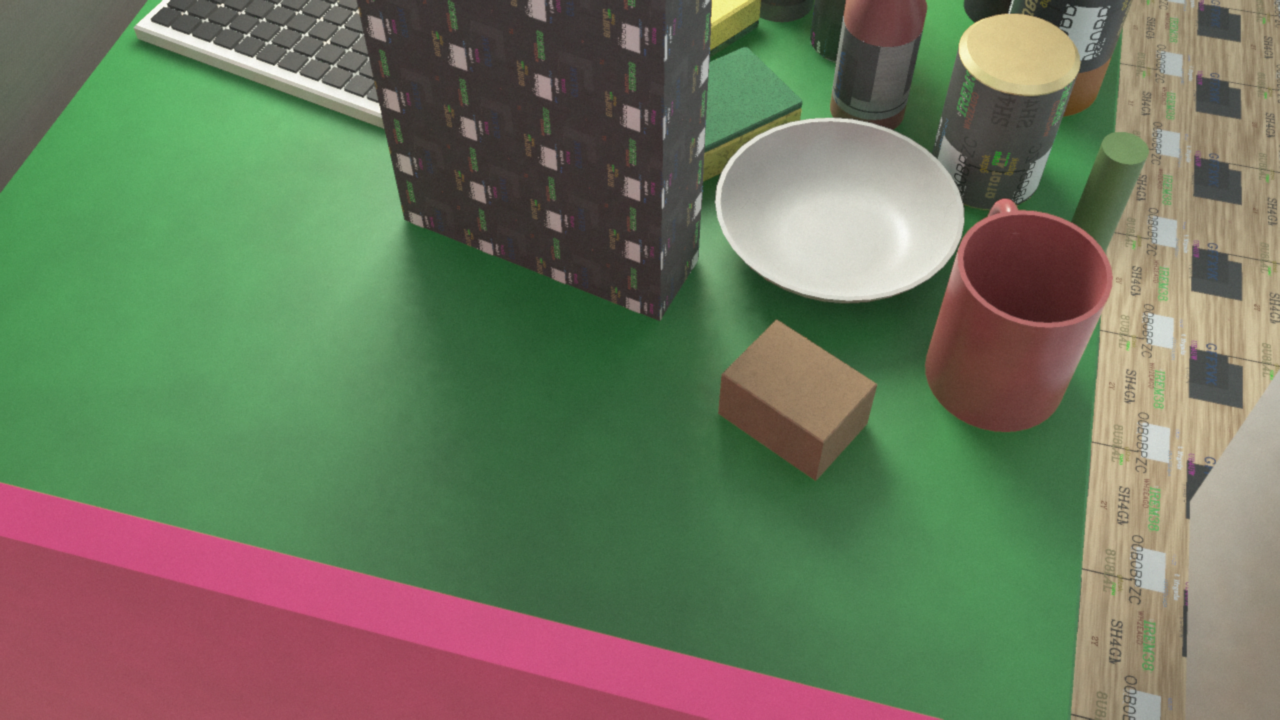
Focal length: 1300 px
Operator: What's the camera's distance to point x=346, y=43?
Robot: 945 millimeters from the camera.
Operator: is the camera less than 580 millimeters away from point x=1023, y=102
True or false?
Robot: false
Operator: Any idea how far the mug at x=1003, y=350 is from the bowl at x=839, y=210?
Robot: Somewhere around 195 millimeters.
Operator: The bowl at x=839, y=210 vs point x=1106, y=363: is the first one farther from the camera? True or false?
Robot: false
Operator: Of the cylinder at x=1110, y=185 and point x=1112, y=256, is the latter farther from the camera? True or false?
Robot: true
